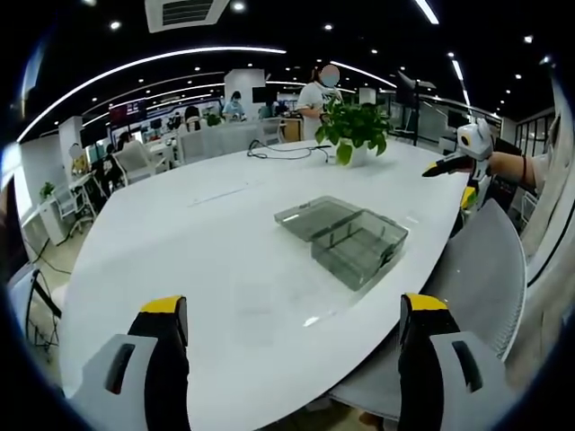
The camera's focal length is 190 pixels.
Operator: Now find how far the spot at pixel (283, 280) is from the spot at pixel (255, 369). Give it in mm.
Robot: 152 mm
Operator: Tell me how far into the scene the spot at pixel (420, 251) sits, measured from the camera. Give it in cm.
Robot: 32.7 cm
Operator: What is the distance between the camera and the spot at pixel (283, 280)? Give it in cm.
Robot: 29.4 cm
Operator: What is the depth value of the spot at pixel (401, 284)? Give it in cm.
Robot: 26.8 cm
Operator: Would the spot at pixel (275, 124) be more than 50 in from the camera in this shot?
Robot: yes
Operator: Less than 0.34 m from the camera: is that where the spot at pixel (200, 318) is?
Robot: yes
